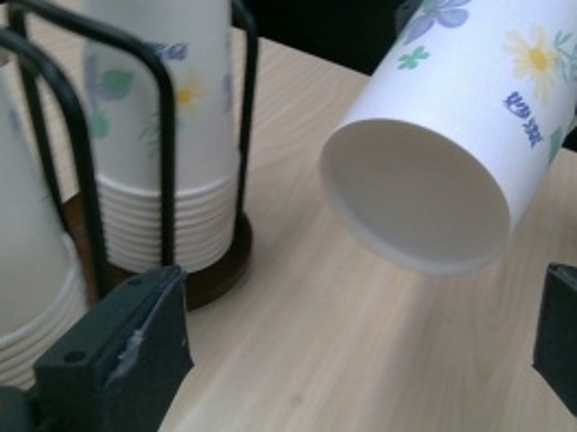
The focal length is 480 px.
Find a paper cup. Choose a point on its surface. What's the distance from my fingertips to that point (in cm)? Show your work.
Where the fingertips would meet: at (357, 293), depth ≈ 11.4 cm
Paper cup: at (466, 132), depth ≈ 10.8 cm
Forward = object depth − fingertip depth = 10.8 − 11.4 = -0.6 cm
Right of the fingertips ≈ 2.4 cm
Down from the fingertips ≈ -3.7 cm
Distance = √(forward² + right² + down²) = √((-0.6)² + 2.4² + (-3.7)²) = 4.5 cm
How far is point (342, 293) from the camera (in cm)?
27.1
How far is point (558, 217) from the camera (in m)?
0.382
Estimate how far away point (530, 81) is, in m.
0.116
